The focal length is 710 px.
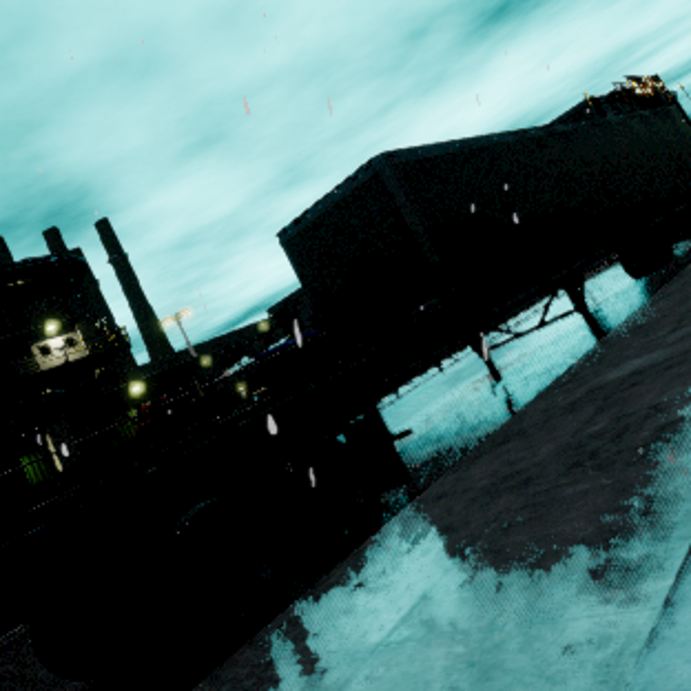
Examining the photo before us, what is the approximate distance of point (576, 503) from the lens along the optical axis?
3747 millimetres

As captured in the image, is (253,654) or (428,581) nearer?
(428,581)

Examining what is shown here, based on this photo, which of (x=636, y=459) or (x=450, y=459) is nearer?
(x=636, y=459)

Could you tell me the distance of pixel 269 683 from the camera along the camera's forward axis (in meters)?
3.49

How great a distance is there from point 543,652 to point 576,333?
13.8 metres

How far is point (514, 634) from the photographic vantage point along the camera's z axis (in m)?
2.76

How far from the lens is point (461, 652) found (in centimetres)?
283

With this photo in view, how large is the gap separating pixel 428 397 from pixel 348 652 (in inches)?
541

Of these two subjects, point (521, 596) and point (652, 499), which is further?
point (652, 499)

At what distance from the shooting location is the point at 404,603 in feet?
11.8

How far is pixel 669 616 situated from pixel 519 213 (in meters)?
10.4

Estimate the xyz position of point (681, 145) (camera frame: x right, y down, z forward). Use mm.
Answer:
(9205, -5703, 19839)

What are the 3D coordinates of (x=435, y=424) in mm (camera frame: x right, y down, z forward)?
(1497, 1244, 12970)

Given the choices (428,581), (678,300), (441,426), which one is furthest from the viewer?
(441,426)

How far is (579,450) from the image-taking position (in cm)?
465

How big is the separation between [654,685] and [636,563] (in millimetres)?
812

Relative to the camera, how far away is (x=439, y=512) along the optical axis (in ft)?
16.0

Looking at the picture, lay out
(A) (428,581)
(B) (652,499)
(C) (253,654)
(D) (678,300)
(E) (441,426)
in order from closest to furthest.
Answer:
1. (B) (652,499)
2. (A) (428,581)
3. (C) (253,654)
4. (D) (678,300)
5. (E) (441,426)

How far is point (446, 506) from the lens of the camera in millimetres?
4967

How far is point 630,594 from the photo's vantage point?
8.61 ft

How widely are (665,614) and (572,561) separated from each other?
30.5 inches

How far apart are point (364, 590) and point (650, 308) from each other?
22.2ft

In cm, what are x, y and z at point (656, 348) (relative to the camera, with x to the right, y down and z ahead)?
(271, -4, 660)
